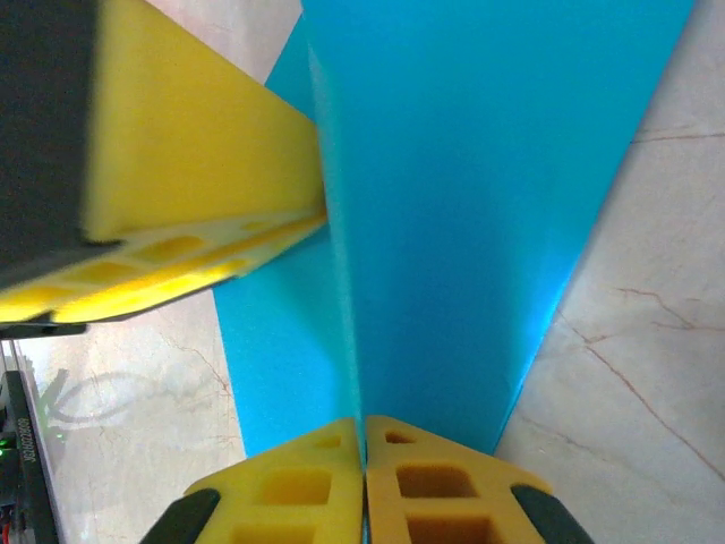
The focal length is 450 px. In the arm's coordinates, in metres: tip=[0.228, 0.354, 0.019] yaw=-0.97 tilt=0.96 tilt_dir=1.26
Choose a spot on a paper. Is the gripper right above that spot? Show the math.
Paper: pixel (476, 204)
Where the gripper would land: (387, 438)
Gap right in the image ~ 0.026 m
Gap up in the image ~ 0.047 m
Image right, in the arm's axes = (cos(yaw), sin(yaw)) = (cos(-0.97), sin(-0.97)) = (0.565, -0.825)
Image up, in the arm's axes = (-sin(yaw), cos(yaw)) = (0.825, 0.565)
Move = gap right * image right + gap up * image up = 0.026 * (0.565, -0.825) + 0.047 * (0.825, 0.565) = (0.053, 0.005) m
Target = tip + move = (0.228, 0.354) + (0.053, 0.005) = (0.281, 0.359) m
Length of the move = sqrt(0.053**2 + 0.005**2) = 0.053 m
Lined up (within 0.02 m)? 0.053 >= 0.02, so no
